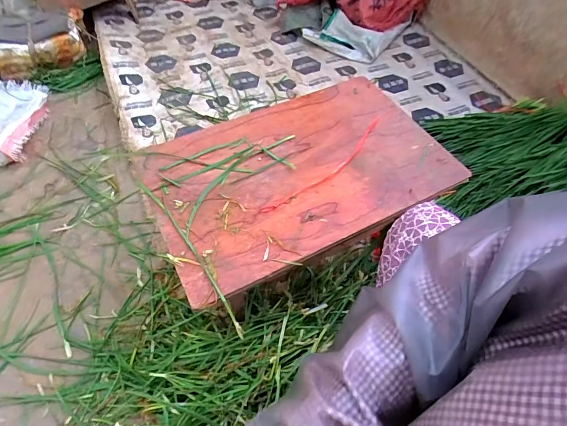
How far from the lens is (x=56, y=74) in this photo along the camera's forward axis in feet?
5.559

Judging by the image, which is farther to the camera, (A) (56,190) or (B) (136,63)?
(B) (136,63)

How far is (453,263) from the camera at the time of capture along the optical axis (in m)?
0.333

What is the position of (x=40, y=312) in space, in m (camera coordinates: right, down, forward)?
(-0.680, 0.281, 0.986)

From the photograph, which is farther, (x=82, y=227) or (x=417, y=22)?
(x=417, y=22)

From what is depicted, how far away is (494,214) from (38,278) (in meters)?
1.192

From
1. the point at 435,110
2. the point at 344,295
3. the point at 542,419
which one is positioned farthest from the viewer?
the point at 435,110

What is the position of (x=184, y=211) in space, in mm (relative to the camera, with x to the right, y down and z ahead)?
(-186, -3, 667)

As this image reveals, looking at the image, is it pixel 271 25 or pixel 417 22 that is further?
pixel 271 25

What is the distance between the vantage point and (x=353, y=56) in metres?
1.718

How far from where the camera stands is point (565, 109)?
1150 millimetres

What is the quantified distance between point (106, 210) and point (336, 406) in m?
1.122

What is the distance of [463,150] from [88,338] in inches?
50.09

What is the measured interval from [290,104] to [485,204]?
689 mm

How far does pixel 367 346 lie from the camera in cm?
33.8

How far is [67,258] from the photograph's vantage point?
3.622ft

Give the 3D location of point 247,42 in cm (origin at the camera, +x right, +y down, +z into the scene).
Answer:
(-19.1, -91.2, 192.5)

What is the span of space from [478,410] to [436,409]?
3.9 centimetres

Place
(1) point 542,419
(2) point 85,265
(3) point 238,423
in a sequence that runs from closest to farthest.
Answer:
(1) point 542,419
(3) point 238,423
(2) point 85,265

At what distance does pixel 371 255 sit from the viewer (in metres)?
0.995

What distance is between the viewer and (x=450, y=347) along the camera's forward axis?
0.302 meters

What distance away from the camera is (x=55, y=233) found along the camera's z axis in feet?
3.798

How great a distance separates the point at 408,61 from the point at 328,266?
3.990 feet
